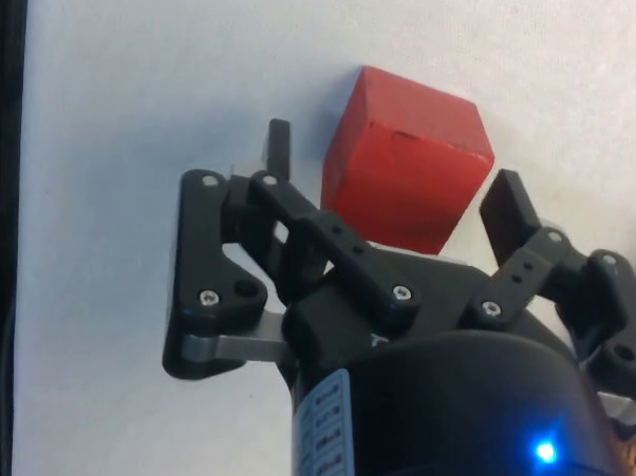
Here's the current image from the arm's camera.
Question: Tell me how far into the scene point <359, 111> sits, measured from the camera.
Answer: About 9.2 in.

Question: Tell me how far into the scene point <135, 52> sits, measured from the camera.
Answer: About 10.2 in.

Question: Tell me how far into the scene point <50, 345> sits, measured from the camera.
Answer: About 14.2 in.

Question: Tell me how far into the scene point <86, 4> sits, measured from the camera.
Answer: About 9.7 in.

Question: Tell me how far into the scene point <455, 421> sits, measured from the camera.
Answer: About 4.1 in.

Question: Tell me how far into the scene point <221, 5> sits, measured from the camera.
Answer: About 9.7 in.

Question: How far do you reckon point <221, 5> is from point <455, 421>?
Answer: About 7.6 in.

